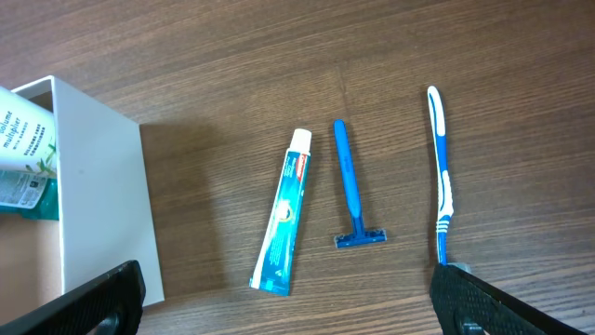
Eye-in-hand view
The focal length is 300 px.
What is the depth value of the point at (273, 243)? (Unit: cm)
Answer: 25.8
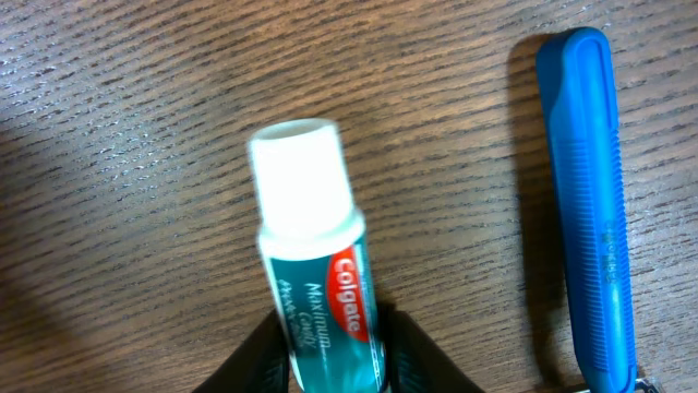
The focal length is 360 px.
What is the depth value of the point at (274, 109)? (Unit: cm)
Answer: 7.7
